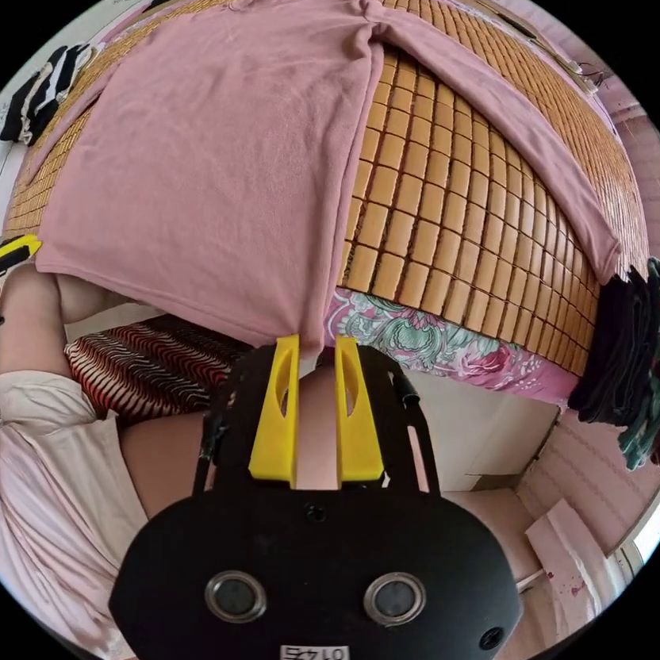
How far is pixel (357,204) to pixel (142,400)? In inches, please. About 14.6 inches.
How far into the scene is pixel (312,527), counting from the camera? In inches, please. About 1.5 inches.
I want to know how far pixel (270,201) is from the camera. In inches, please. About 6.8 inches.
